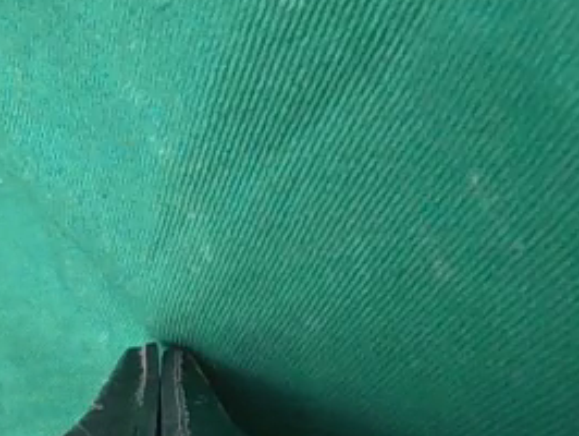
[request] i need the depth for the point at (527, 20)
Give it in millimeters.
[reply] 87 mm
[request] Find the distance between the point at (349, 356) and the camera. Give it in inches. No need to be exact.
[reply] 5 in
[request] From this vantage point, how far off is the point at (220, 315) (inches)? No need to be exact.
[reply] 5 in
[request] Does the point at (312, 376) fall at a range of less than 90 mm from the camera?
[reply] no
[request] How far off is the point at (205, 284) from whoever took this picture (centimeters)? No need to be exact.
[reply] 13 cm
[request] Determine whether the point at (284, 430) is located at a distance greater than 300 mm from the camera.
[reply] no
